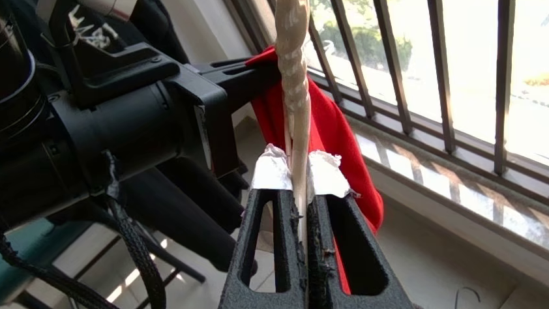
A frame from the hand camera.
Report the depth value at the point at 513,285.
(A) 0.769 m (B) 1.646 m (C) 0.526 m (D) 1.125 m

(D) 1.125 m

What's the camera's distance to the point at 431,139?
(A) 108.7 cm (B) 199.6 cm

(A) 108.7 cm

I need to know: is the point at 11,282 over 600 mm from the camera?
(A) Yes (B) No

(A) Yes

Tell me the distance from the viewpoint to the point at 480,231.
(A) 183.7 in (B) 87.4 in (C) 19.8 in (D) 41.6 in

(D) 41.6 in

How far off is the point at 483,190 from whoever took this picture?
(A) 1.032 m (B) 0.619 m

(A) 1.032 m

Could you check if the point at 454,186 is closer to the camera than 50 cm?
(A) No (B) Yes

(A) No

